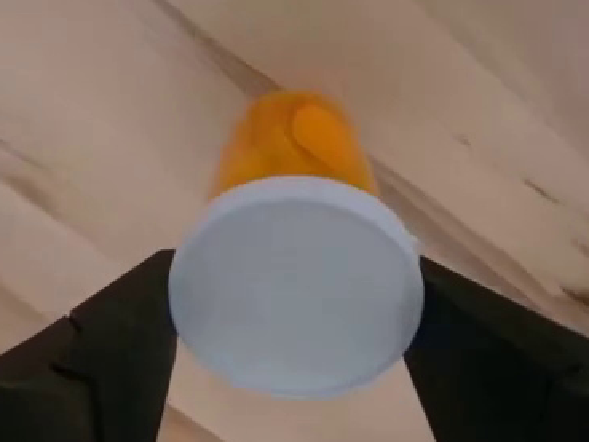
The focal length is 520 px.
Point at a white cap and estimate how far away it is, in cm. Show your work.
Location: (297, 281)
Edge pixels: (169, 287), (422, 287)
Apparent size = 422 - 169 = 253 px
Actual size: about 4.3 cm
Distance = focal length * actual size / apparent size = 520 * 4.3 / 253 = 8.8 cm
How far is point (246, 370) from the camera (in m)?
0.094
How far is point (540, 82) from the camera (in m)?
0.156
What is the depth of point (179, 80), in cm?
17.1
